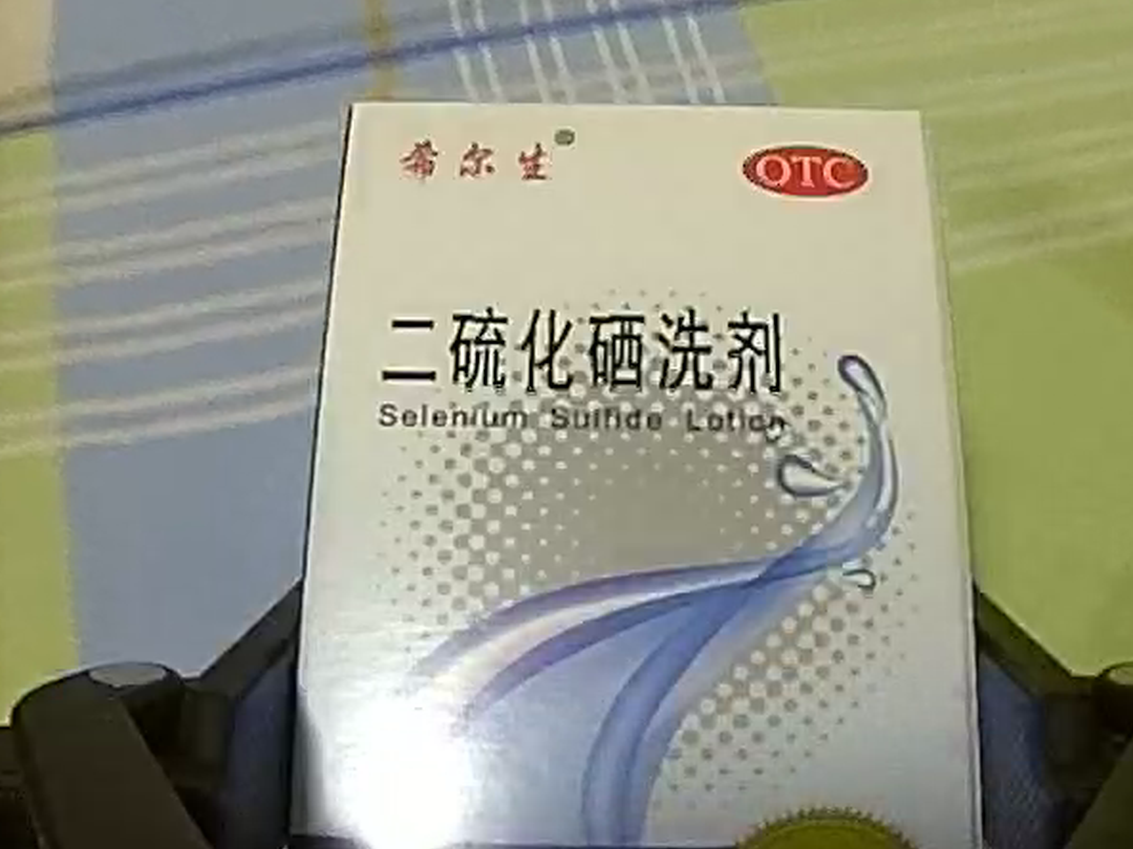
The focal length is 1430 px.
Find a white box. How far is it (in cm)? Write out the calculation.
Location: (637, 563)
Edges: (307, 547), (966, 556)
Size in the image = √((966 - 307)² + (556 - 547)²) = 659 px
True size ≈ 6.1 cm
Distance = focal length × true size / size in the image = 1430 × 6.1 / 659 = 13.2 cm
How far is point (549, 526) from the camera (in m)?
0.13
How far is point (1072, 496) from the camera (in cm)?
24.3
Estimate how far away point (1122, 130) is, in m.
0.29
